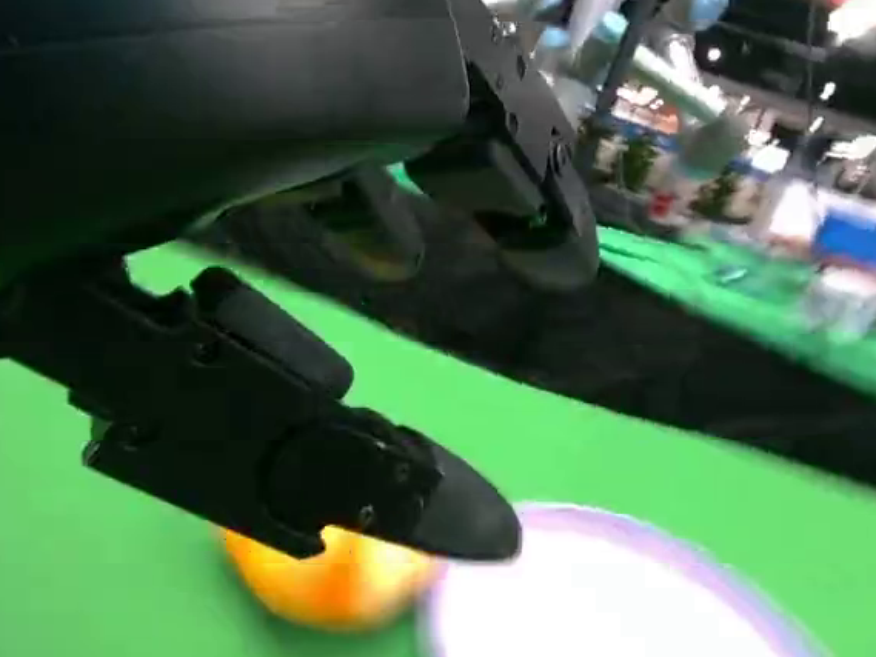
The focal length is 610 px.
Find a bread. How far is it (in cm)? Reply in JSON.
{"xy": [327, 583], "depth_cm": 24.1}
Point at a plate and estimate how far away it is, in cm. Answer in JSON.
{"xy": [627, 600], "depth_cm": 31.3}
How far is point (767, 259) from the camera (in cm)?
146.6
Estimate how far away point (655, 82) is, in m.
1.470
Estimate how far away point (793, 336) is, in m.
0.924
